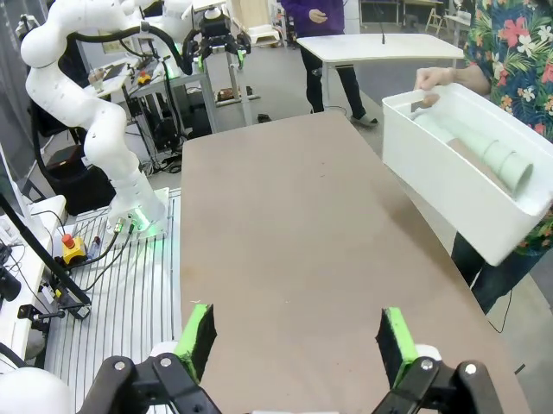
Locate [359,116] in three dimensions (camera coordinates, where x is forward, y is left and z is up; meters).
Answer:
(2.596, -0.739, 0.895)

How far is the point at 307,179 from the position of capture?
85.6 cm

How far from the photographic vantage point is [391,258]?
64.0 centimetres

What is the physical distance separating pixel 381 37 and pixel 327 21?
1.415 feet

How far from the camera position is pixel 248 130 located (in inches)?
42.62

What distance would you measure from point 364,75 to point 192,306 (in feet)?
12.81

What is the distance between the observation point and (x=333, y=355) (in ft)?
1.67

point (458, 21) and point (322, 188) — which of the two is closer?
point (322, 188)

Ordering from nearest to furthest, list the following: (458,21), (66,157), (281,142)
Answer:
1. (281,142)
2. (66,157)
3. (458,21)

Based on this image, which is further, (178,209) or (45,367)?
(178,209)

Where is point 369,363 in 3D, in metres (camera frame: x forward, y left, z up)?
(0.489, -0.164, -0.261)

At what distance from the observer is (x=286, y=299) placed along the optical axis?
0.60 m

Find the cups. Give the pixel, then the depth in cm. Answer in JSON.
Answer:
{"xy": [486, 154], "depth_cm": 50.1}

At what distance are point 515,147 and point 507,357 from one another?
1.361 ft

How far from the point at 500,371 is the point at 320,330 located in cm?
37.2

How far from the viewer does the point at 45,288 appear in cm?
74.4

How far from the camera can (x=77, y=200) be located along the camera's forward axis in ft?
7.36

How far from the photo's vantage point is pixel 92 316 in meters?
0.77
